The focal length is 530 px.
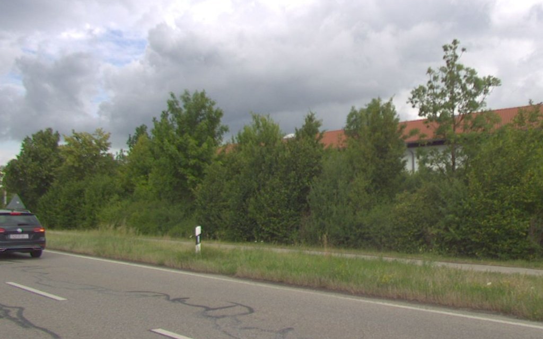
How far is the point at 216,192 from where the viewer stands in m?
26.2

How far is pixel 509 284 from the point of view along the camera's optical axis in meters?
9.11

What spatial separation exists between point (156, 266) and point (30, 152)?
37375 mm

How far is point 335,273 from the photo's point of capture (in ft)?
34.9

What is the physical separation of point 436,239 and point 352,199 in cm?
390

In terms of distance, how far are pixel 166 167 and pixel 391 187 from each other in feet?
54.9

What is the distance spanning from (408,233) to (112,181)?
3226 cm

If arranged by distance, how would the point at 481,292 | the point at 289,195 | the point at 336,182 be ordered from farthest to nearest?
the point at 289,195 → the point at 336,182 → the point at 481,292

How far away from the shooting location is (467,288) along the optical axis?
867 centimetres

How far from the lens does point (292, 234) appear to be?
22.3 metres

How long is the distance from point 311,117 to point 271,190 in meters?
5.66

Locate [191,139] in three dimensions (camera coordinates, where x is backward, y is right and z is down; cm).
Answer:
(-3104, -448, -162)

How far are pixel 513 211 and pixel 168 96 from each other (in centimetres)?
2207

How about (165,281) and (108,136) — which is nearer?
(165,281)

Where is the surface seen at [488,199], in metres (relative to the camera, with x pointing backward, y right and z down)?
(-15.19, 6.48, 0.86)

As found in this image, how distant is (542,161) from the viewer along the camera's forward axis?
15.3 m

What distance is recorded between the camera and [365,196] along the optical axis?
778 inches

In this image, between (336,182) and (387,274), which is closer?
(387,274)

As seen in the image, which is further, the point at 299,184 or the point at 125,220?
the point at 125,220

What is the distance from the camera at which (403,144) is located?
74.0 feet

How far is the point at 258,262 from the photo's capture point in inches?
501

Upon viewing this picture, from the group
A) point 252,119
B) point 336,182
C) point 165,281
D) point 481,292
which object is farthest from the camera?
point 252,119

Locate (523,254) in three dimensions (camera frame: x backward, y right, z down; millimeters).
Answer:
(-14584, 7334, 2387)
